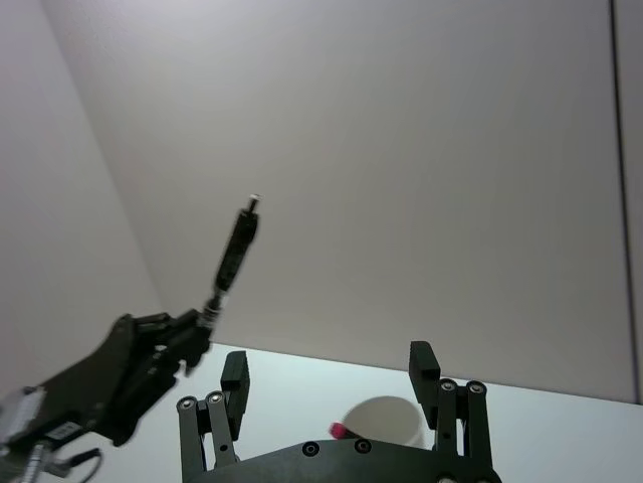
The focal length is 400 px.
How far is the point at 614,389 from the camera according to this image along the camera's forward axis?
48.1 cm

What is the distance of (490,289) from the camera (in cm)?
50.9

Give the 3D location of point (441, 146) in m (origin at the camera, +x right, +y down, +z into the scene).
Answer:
(0.146, -0.114, 0.472)

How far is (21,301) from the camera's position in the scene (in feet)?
2.373

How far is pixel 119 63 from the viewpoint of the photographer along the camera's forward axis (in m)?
0.650

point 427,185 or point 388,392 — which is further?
point 388,392

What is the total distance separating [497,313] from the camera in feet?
1.697

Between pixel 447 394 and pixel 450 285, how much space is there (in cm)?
42.0

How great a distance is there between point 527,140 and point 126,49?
609 mm

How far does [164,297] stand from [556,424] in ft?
2.473

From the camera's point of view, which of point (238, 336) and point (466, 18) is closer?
point (466, 18)

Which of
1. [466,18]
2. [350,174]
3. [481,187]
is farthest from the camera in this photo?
[350,174]

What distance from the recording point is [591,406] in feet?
1.597

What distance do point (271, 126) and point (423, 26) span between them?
0.242 metres

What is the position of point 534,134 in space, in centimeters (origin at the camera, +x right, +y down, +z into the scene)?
(23.1, -11.5, 42.1)

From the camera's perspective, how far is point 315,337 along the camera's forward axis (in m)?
0.700

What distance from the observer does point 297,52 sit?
1.671 ft

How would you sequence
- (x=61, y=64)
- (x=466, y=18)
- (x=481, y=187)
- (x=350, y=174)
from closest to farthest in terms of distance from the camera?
(x=466, y=18)
(x=481, y=187)
(x=350, y=174)
(x=61, y=64)

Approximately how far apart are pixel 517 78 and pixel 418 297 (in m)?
0.302

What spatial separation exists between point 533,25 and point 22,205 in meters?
0.833

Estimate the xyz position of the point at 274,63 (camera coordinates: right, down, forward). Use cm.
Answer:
(-6.0, -23.9, 53.0)

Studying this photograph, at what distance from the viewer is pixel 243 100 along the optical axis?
0.576m

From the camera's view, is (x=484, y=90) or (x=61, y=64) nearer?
(x=484, y=90)
